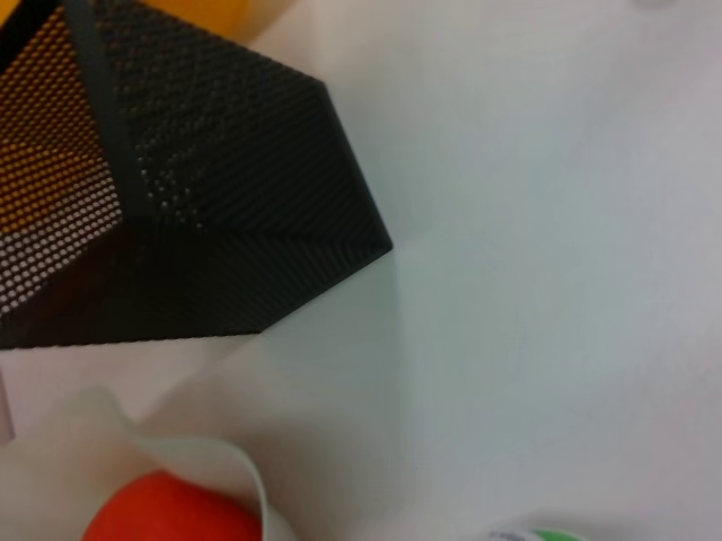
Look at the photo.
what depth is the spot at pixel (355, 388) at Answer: Roughly 241mm.
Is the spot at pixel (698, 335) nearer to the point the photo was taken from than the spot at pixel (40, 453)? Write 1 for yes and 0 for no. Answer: 1
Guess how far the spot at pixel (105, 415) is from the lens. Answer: Roughly 242mm.
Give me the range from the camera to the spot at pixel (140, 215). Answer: Roughly 148mm.
